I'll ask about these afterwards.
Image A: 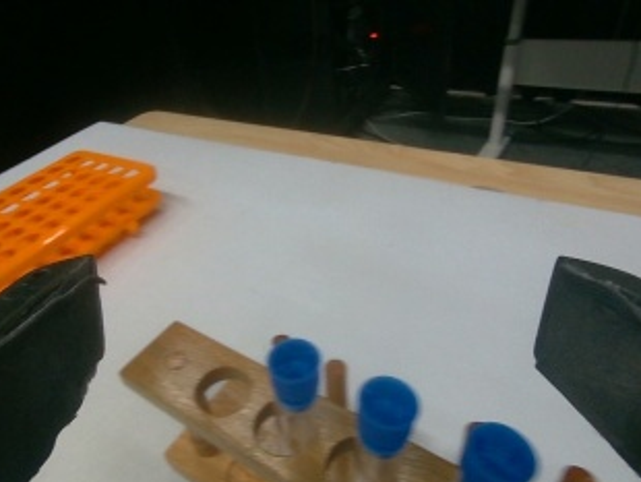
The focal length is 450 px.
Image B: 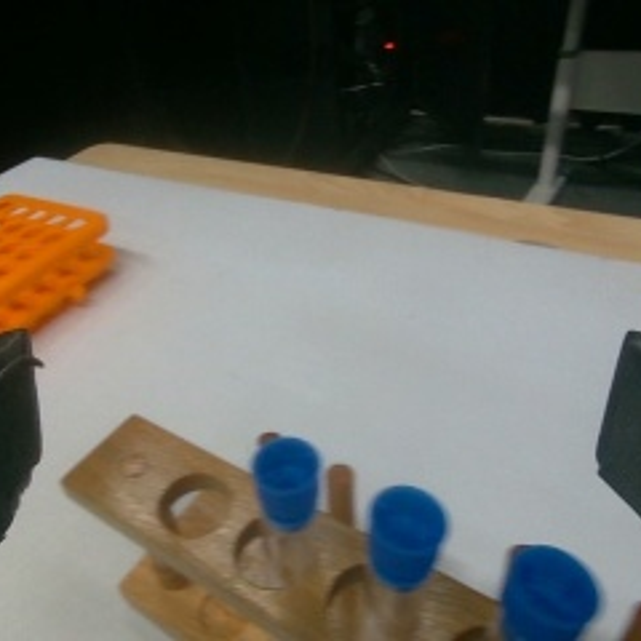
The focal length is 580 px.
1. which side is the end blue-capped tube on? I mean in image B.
Right.
